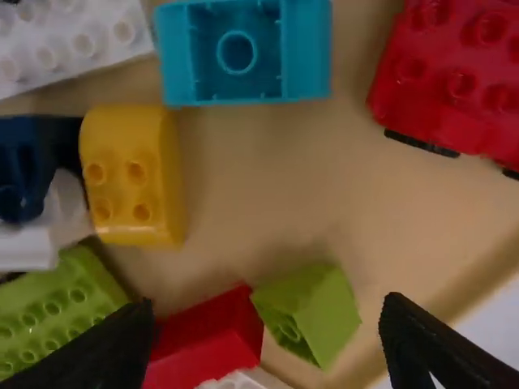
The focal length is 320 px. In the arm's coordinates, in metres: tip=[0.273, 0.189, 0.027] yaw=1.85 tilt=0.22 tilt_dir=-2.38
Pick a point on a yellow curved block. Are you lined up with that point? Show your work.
Yellow curved block: at (134, 173)
Spot straight below the gripper: (279, 241)
Gap right in the image ≈ -0.055 m
Gap up in the image ≈ 0.036 m
Image right, in the arm's axes = (cos(yaw), sin(yaw)) = (cos(1.85), sin(1.85)) = (-0.276, 0.961)
Image up, in the arm's axes = (-sin(yaw), cos(yaw)) = (-0.961, -0.276)
Move = gap right × image right + gap up × image up = -0.055 × (-0.276, 0.961) + 0.036 × (-0.961, -0.276) = (-0.019, -0.063) m
Target = tip + move = (0.273, 0.189) + (-0.019, -0.063) = (0.254, 0.126) m
Distance to move = √((-0.019)² + (-0.063)²) = 0.066 m
Lined up (within 0.02 m)? 0.066 ≥ 0.02, so no
